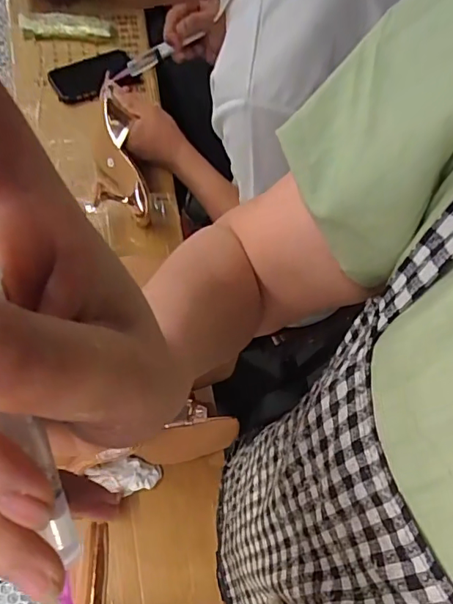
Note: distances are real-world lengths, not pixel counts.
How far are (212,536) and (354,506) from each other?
38.3 cm

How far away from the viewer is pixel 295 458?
0.291 meters

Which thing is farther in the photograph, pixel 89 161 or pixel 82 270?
pixel 89 161

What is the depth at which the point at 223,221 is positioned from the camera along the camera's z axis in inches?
14.83

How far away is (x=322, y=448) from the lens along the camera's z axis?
0.265 m

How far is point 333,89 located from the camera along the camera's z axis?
286 mm

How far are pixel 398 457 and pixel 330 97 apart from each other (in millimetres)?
181

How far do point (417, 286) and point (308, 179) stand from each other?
0.079m

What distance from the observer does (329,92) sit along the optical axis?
28.7 centimetres

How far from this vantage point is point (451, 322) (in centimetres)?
21.2

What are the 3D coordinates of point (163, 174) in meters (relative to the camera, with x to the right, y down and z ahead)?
(-0.105, -0.179, 0.878)

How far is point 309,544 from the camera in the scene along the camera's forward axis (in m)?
0.274

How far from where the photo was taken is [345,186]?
0.835 ft

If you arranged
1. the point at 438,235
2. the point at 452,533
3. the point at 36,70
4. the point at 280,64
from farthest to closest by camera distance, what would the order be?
1. the point at 36,70
2. the point at 280,64
3. the point at 438,235
4. the point at 452,533

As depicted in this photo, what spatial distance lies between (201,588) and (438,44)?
0.533 meters

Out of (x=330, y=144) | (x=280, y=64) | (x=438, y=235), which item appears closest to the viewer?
(x=438, y=235)

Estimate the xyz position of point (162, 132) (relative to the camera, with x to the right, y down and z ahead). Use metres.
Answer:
(-0.103, -0.234, 0.864)

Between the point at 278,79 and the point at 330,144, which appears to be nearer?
the point at 330,144

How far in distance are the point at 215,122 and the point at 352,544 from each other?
0.494 m

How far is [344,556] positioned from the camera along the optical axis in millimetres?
241

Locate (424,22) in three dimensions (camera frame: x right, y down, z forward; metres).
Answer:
(0.078, -0.102, 0.240)

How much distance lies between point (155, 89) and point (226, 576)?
0.849 metres

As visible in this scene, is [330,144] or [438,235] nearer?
[438,235]
